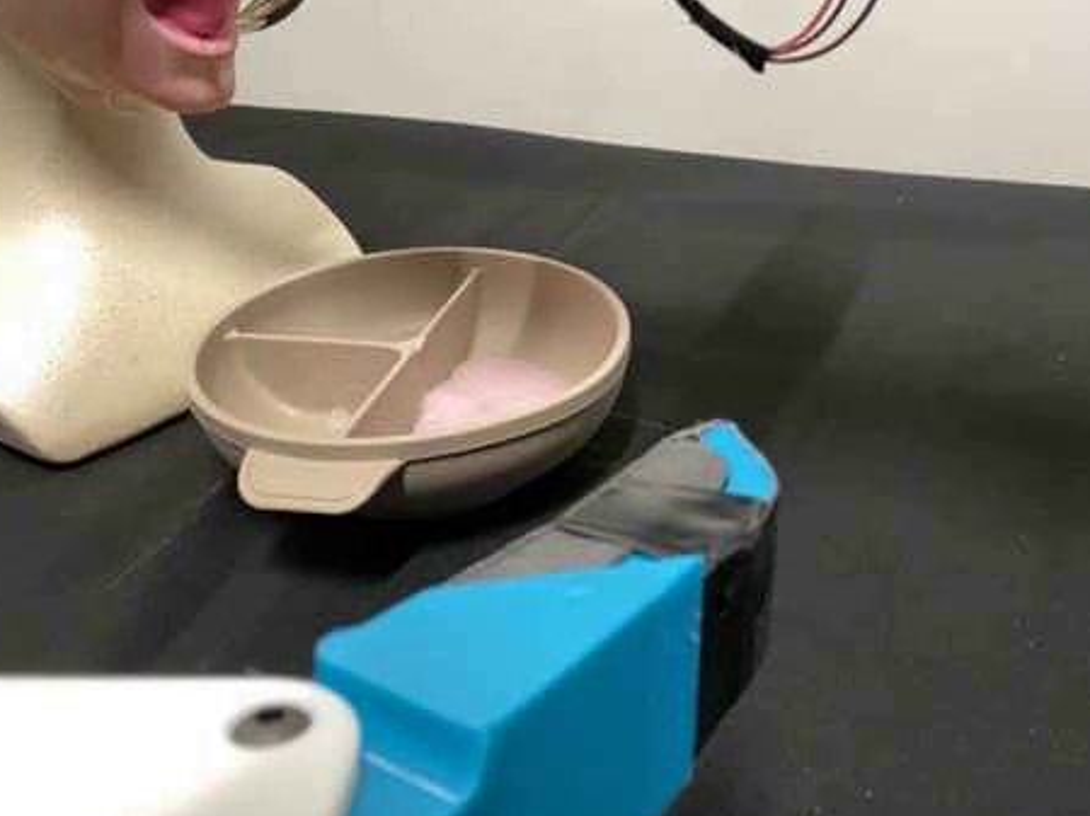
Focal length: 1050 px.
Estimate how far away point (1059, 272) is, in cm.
51.7
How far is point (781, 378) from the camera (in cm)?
44.8
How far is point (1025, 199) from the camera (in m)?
0.599
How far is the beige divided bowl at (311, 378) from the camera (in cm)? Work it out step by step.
Physical size ≈ 16.0 cm
Edge pixels: (192, 382), (621, 382)
Apparent size = 621 − 192 = 429 px
Depth = focal length × physical size / apparent size = 1050 × 16.0 / 429 = 39.2 cm
